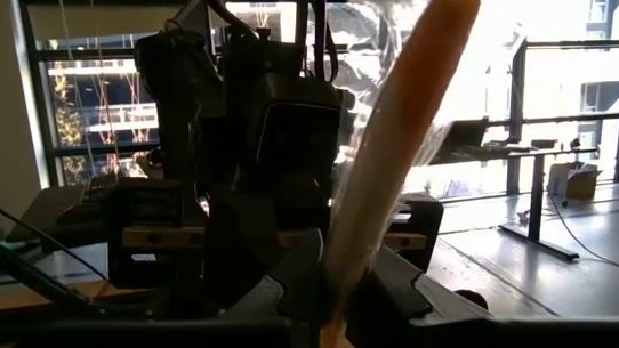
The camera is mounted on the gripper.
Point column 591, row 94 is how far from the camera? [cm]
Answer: It's roughly 413.7 cm from the lens.
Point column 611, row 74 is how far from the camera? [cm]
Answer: It's roughly 416.1 cm from the lens.
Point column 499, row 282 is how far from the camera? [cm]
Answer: It's roughly 235.5 cm from the lens.
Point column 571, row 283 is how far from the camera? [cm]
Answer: It's roughly 227.3 cm from the lens.
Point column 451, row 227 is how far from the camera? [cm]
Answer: It's roughly 334.3 cm from the lens.
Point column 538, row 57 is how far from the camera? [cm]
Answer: It's roughly 391.0 cm from the lens.
